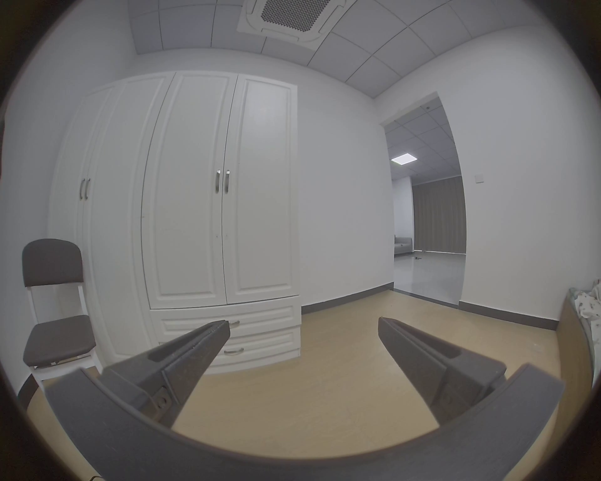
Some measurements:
Q: Which sits in front relative to the camera, the surface at 228,101 or the surface at 397,104?
A: the surface at 228,101
Q: Let me know the depth of the surface at 309,106. Answer in millimeters. No need to be exact. Write numbers in words.
A: one thousand four hundred sixty-three millimetres
Q: Judging from the image, how far is the surface at 309,106 from the surface at 247,323 (millimeters)? No need to be exact. Write numbers in words.
A: two thousand fifty-eight millimetres
Q: Under 500 millimetres from the camera, the surface at 247,323? Return a boolean.
A: false
Q: Depth of the surface at 429,206 from the viewer (millimeters)? No need to be exact. Write numbers in words.
A: four thousand eight hundred seven millimetres
